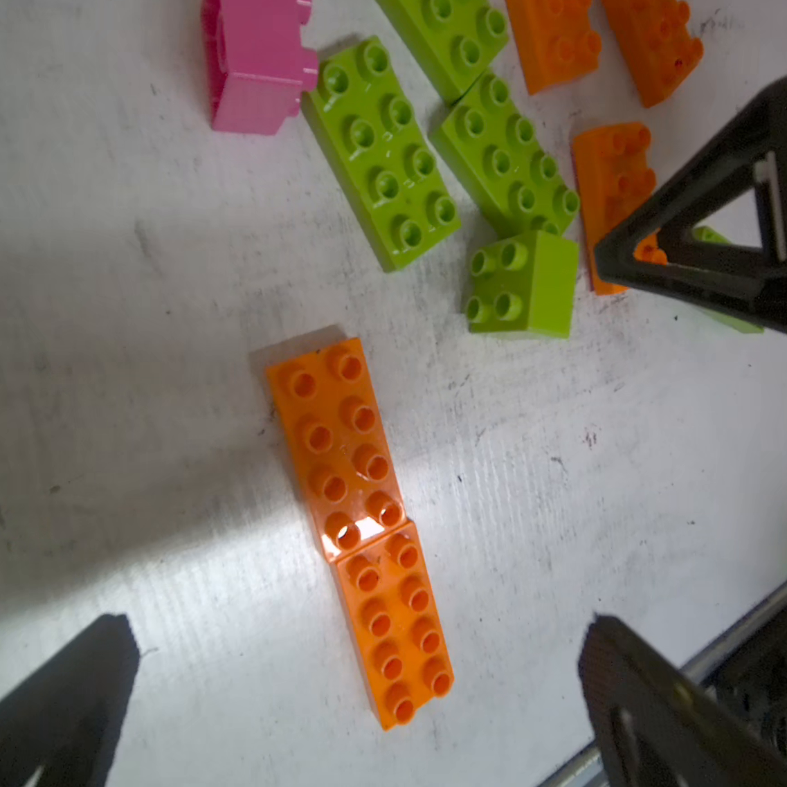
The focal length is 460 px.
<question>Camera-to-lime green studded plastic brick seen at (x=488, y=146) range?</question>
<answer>16.6 centimeters</answer>
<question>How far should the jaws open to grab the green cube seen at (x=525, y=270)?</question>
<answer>3.5 centimeters</answer>
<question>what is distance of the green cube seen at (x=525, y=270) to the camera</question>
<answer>15.3 centimeters</answer>
